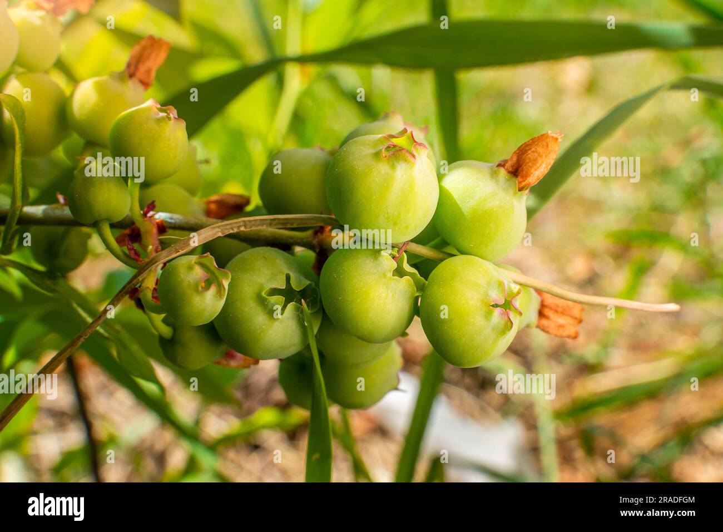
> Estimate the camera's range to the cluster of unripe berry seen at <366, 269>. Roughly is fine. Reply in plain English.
The depth is 9 centimeters.
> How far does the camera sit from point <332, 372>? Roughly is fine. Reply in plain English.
That's 10 centimeters.
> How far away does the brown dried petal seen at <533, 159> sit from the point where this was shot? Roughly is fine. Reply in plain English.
The brown dried petal seen at <533, 159> sits about 9 centimeters away.
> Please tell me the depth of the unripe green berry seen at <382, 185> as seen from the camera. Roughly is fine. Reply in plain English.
About 8 centimeters from the camera.
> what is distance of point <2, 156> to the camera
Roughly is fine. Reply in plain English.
11 centimeters, roughly.
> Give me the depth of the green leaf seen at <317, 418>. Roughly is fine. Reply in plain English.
9 centimeters from the camera.
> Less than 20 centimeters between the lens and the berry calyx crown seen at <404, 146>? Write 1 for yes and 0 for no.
1
